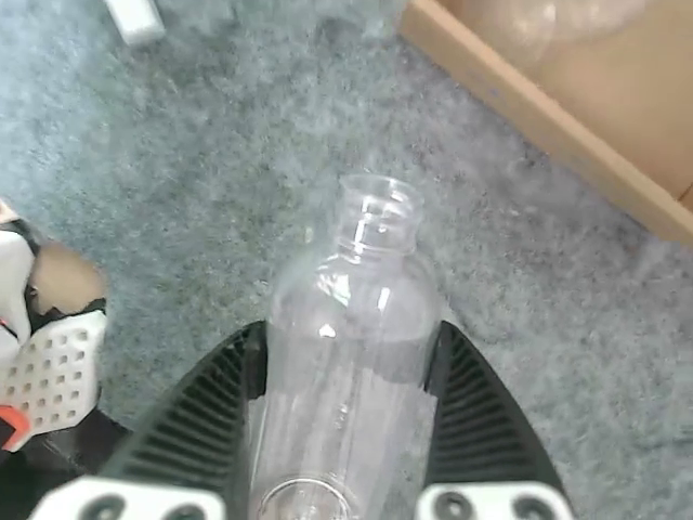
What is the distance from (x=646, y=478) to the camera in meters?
0.268

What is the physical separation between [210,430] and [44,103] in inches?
7.78

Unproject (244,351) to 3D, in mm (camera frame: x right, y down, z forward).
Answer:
(-28, 22, 119)

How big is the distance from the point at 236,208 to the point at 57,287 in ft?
0.332

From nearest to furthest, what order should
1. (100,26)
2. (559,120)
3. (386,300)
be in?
(386,300) < (559,120) < (100,26)

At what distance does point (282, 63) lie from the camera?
0.214 meters

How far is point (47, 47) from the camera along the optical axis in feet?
0.699

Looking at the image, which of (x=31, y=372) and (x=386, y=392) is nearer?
(x=386, y=392)

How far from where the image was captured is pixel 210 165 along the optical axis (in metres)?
0.227

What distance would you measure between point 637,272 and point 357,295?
17.4cm

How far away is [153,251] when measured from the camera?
23.8 cm

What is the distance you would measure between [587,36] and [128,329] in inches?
9.98

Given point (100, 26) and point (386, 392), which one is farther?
point (100, 26)

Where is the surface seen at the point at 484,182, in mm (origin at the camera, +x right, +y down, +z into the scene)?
(60, -37, 229)

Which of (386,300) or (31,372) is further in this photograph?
(31,372)

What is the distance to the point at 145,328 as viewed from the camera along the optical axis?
0.247 metres

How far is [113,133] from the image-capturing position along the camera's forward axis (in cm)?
22.3

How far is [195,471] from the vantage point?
82mm

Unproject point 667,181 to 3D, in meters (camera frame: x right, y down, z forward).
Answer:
(0.143, -0.037, 0.226)

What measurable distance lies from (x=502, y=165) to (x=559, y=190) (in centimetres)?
3.0

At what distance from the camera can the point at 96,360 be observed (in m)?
0.241

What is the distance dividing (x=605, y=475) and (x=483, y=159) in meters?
0.186

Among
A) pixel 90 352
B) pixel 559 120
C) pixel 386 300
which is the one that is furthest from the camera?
pixel 90 352
